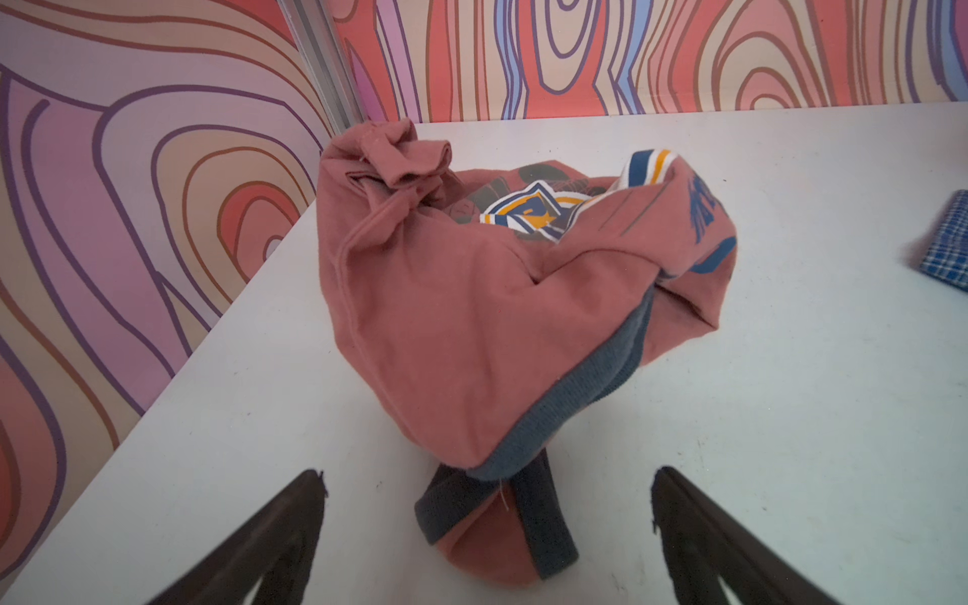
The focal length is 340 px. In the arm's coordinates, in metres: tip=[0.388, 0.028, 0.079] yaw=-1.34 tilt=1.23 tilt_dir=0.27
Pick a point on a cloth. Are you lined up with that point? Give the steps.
Cloth: pixel (508, 286)
Where the gripper would land, going straight down: (496, 540)
Error right in the image ≈ 0.013 m
Error up in the image ≈ 0.063 m
Image right, in the arm's axes = (cos(yaw), sin(yaw)) = (cos(-1.34), sin(-1.34)) = (0.229, -0.973)
Image up, in the arm's axes = (-sin(yaw), cos(yaw)) = (0.973, 0.229)
Move = error right × image right + error up × image up = 0.013 × (0.229, -0.973) + 0.063 × (0.973, 0.229) = (0.064, 0.002) m
New position = tip + move = (0.388, 0.028) + (0.064, 0.002) = (0.452, 0.030) m
Distance to move = √(0.064² + 0.002²) = 0.064 m
Lined up (within 0.02 m)? 0.064 ≥ 0.02, so no
